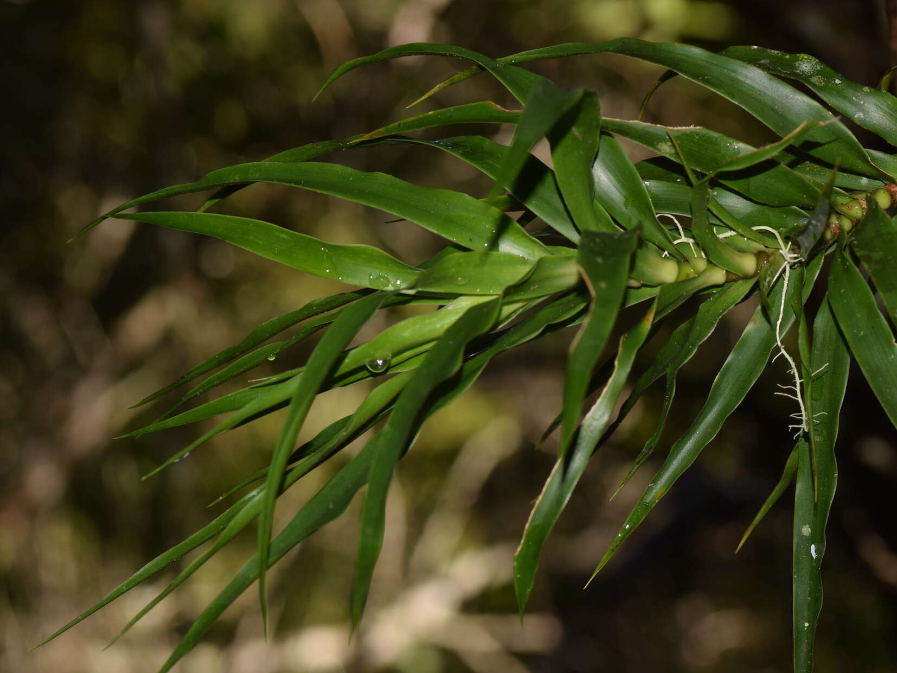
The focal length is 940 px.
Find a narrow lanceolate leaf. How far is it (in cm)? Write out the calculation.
Position in the image: (381, 196)
Edges: (98, 220), (548, 253)
Apparent size = √((548 - 98)² + (253 - 220)²) = 451 px
Real size ≈ 13.5 cm
Depth = focal length · real size / apparent size = 940 · 13.5 / 451 = 28.1 cm
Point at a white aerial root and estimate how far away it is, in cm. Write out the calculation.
Position in the image: (780, 345)
Edges: (773, 227), (798, 436)
Apparent size = √((798 - 773)² + (436 - 227)²) = 210 px
Real size ≈ 6.6 cm
Depth = focal length · real size / apparent size = 940 · 6.6 / 210 = 29.5 cm
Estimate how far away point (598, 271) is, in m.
0.236
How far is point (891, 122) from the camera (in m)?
0.297
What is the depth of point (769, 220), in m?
0.297
